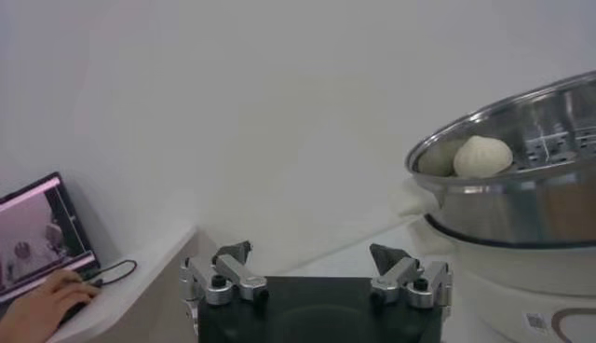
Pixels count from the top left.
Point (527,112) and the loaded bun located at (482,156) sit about 3.9 inches from each other.
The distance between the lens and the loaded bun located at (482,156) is 16.6 inches.
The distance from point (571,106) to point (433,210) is 10.3 inches.
